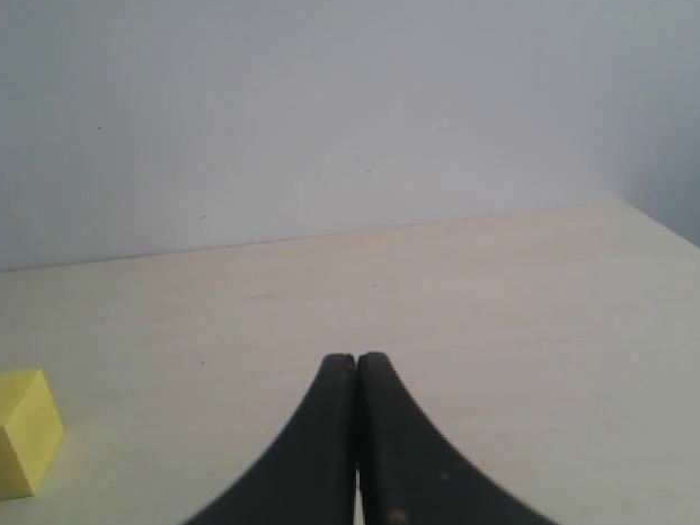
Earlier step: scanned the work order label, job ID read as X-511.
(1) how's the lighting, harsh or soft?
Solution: soft and a bit dim
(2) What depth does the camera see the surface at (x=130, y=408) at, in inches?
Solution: About 16.6 inches from the camera.
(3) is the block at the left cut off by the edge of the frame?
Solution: yes, partly cut off
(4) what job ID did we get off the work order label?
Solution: X-511
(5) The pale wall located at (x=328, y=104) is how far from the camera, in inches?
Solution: It's 24.4 inches away.
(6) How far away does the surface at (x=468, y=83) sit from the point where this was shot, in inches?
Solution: Around 24.6 inches.
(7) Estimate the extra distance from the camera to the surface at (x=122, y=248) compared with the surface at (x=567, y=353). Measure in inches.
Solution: 9.5 inches, approximately.
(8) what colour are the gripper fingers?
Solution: They're a dark grey, close to black.
